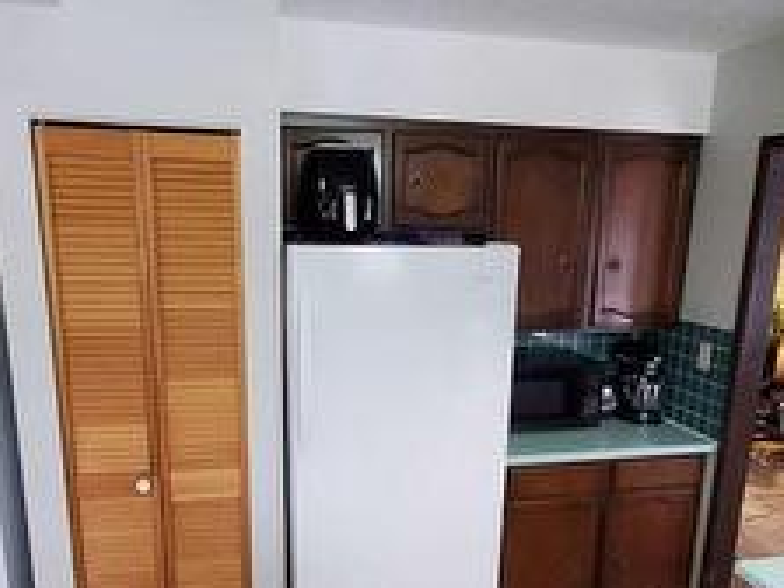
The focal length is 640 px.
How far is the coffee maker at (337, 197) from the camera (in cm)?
200.4
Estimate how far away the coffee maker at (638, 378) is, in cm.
268.8
